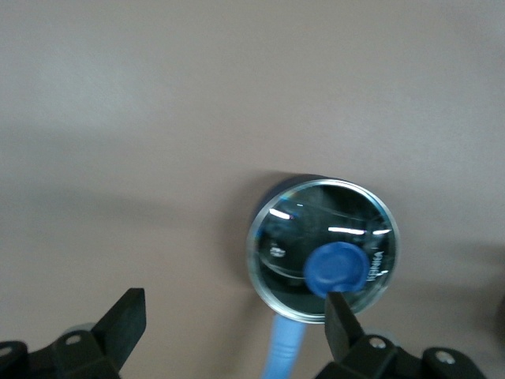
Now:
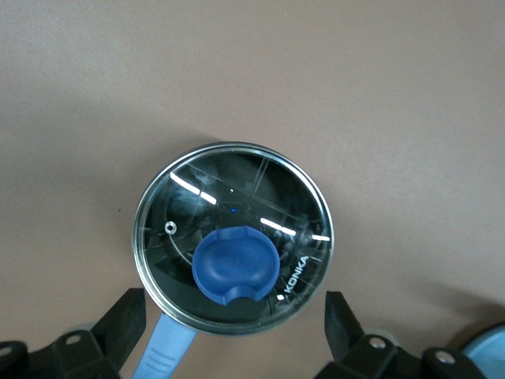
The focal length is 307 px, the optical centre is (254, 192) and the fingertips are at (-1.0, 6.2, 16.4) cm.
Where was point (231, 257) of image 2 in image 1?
[332, 265]
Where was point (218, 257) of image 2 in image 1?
[322, 267]
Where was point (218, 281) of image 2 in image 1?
[326, 284]
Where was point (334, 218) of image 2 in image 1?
[392, 212]
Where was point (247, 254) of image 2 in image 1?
[343, 261]
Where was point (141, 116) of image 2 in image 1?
[223, 169]
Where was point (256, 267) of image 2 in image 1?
[350, 268]
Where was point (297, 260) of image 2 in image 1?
[372, 256]
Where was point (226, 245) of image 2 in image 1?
[327, 257]
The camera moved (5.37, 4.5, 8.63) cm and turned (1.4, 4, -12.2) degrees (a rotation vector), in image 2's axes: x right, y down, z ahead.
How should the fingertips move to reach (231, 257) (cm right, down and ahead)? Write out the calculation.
Same point in image 1: (332, 265)
Lens distortion: small
With the camera's turn undone = (332, 265) rotated by (-1.4, -4, 12.2) degrees = (292, 284)
Parallax in x = 292 − 231 = 61 px
Pixels from centre = 292 − 254 = 38 px
Depth = (focal length × move right − pixels from centre × move ahead) / parallax = (307 × 5.37 − 38 × 8.63) / 61 = (1648.59 − 327.94) / 61 = 1320.65 / 61 = 21.7 cm
Right of the camera = (x − centre x) × depth / focal length = (231 − 254) × 21.7 / 307 = -1.6 cm
Down from the camera = (y − centre y) × depth / focal length = (257 − 192) × 21.7 / 307 = 4.6 cm
Offset = (right, down, depth) − fingertips = (-1.6, 4.6, 21.7) − (-1.0, 6.2, 16.4) = (-0.6, -1.6, 5.3) cm
Between the fingers? no
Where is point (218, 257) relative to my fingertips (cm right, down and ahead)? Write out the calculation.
Same point in image 1: (322, 267)
Lens distortion: small
With the camera's turn undone = (322, 267) rotated by (-1.4, -4, 12.2) degrees = (282, 284)
Parallax in x = 282 − 218 = 64 px
Pixels from centre = 282 − 254 = 28 px
Depth = (focal length × move right − pixels from centre × move ahead) / parallax = (307 × 5.37 − 28 × 8.63) / 64 = (1648.59 − 241.64) / 64 = 1406.95 / 64 = 22.0 cm
Right of the camera = (x − centre x) × depth / focal length = (218 − 254) × 22.0 / 307 = -2.6 cm
Down from the camera = (y − centre y) × depth / focal length = (257 − 192) × 22.0 / 307 = 4.7 cm
Offset = (right, down, depth) − fingertips = (-2.6, 4.7, 22.0) − (-1.0, 6.2, 16.4) = (-1.6, -1.5, 5.6) cm
Between the fingers? no
